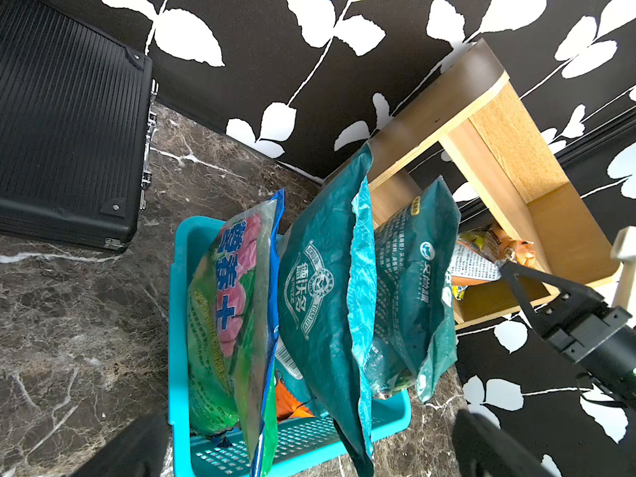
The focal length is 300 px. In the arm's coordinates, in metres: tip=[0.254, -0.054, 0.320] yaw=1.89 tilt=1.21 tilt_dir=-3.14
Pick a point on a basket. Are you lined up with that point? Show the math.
Basket: at (179, 351)
Spot straight below the gripper: (112, 467)
Error right in the picture ~ 0.006 m
Error up in the picture ~ 0.078 m
Picture right, in the arm's axes = (cos(yaw), sin(yaw)) = (cos(1.89), sin(1.89)) = (-0.314, 0.949)
Picture up, in the arm's axes = (-sin(yaw), cos(yaw)) = (-0.949, -0.314)
Move = error right * picture right + error up * picture up = 0.006 * (-0.314, 0.949) + 0.078 * (-0.949, -0.314) = (-0.076, -0.019) m
New position = tip + move = (0.254, -0.054) + (-0.076, -0.019) = (0.178, -0.073) m
Length of the move = sqrt((-0.076)**2 + (-0.019)**2) = 0.078 m
Lined up (within 0.02 m)? 0.078 >= 0.02, so no
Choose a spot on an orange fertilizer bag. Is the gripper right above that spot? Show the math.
Orange fertilizer bag: at (475, 265)
Spot straight below the gripper: (112, 467)
Error right in the picture ~ 0.272 m
Error up in the picture ~ 0.189 m
Picture right, in the arm's axes = (cos(yaw), sin(yaw)) = (cos(1.89), sin(1.89)) = (-0.314, 0.949)
Picture up, in the arm's axes = (-sin(yaw), cos(yaw)) = (-0.949, -0.314)
Move = error right * picture right + error up * picture up = 0.272 * (-0.314, 0.949) + 0.189 * (-0.949, -0.314) = (-0.265, 0.199) m
New position = tip + move = (0.254, -0.054) + (-0.265, 0.199) = (-0.011, 0.145) m
Length of the move = sqrt((-0.265)**2 + 0.199**2) = 0.331 m
Lined up (within 0.02 m)? 0.331 >= 0.02, so no
